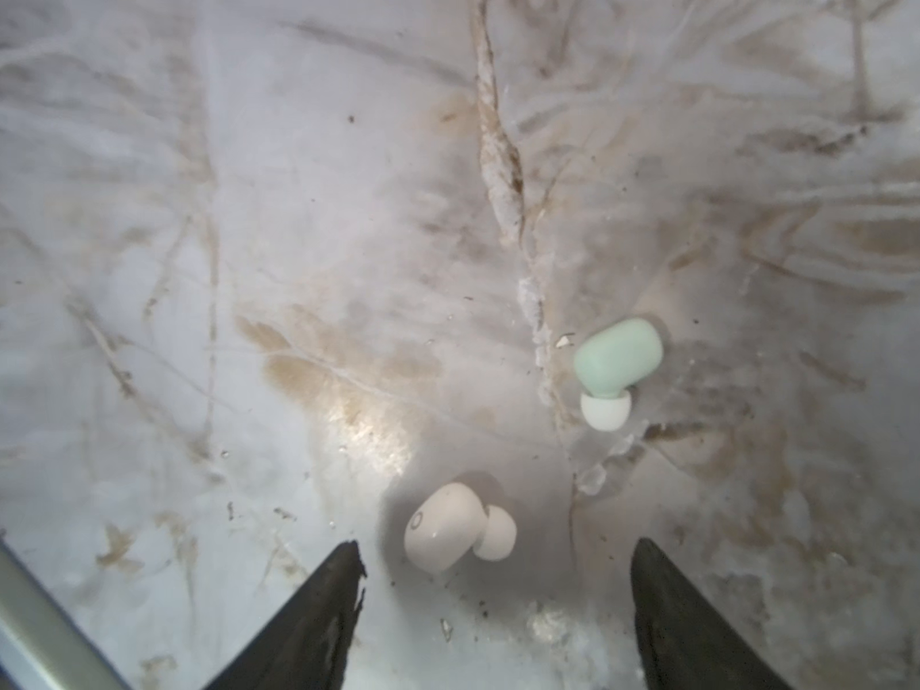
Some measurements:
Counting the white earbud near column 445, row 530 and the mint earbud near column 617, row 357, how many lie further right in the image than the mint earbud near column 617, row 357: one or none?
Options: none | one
none
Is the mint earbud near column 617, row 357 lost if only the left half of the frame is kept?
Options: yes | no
yes
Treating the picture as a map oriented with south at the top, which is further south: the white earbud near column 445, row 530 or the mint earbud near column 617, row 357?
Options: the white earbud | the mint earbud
the mint earbud
